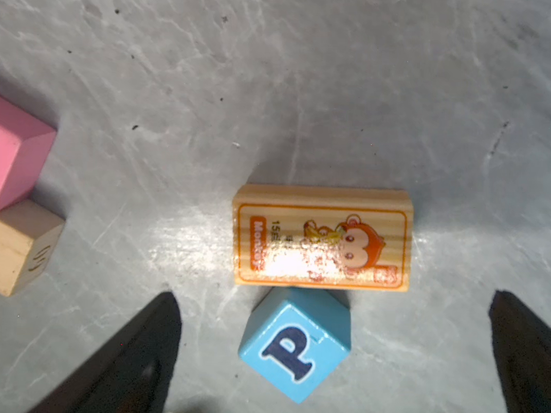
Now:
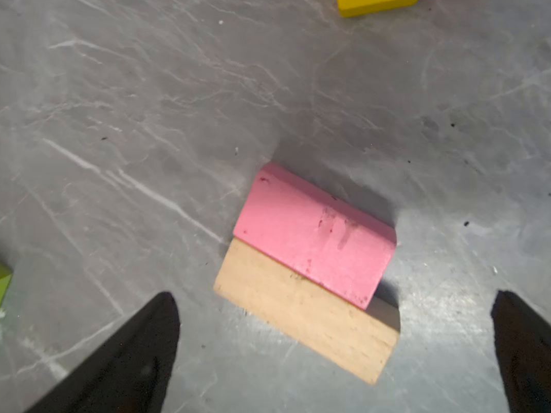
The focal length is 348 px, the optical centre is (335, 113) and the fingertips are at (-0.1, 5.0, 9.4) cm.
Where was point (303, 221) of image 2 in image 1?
out of view
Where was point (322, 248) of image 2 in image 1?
out of view
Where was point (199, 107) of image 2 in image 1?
out of view
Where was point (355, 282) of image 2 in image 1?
out of view
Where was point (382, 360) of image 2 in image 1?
[15, 270]
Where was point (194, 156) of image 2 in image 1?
out of view
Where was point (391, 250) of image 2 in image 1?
[19, 146]
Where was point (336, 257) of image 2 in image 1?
out of view
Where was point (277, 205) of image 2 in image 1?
out of view
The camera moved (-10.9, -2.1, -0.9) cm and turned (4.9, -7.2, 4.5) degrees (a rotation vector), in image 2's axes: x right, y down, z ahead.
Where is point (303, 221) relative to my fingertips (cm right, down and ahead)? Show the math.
Same point in image 1: out of view, so can't triangulate
Depth by eye ≈ 13.7 cm
Right of the camera ≈ -1.3 cm
Down from the camera ≈ 4.0 cm
From the fingertips = (right, down, depth) - fingertips = (-1.3, 4.0, 13.7) - (-0.1, 5.0, 9.4) = (-1.2, -1.0, 4.3) cm
Is that point where the fingertips would close? no
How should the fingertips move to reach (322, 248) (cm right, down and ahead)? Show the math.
Same point in image 1: out of view, so can't triangulate
Depth by eye ≈ 13.7 cm
Right of the camera ≈ -0.5 cm
Down from the camera ≈ 5.0 cm
From the fingertips = (right, down, depth) - fingertips = (-0.5, 5.0, 13.7) - (-0.1, 5.0, 9.4) = (-0.4, 0.0, 4.3) cm
Is that point where the fingertips would close? no
